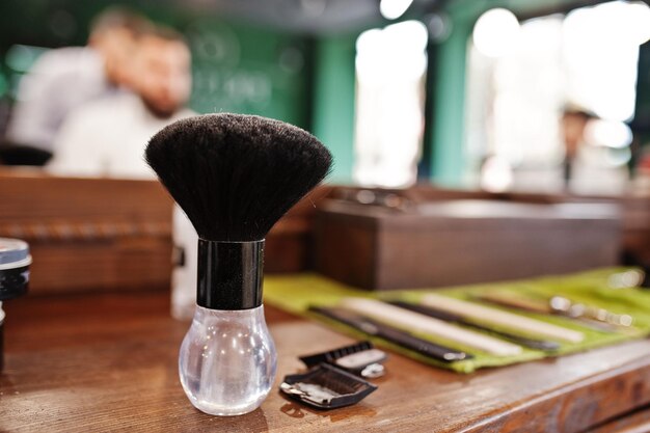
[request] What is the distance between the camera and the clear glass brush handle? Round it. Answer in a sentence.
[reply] In this image, the depth of the clear glass brush handle is roughly 19 inches.
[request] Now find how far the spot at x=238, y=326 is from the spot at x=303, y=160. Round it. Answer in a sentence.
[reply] The direct distance between the spot at x=303, y=160 and the spot at x=238, y=326 works out to 4 inches.
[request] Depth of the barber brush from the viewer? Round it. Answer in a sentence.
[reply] Along the camera's viewing axis, the barber brush is 19 inches out.
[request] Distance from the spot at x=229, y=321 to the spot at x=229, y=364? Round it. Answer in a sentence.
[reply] The spot at x=229, y=321 lies at a distance from the spot at x=229, y=364 of about 1 inch.
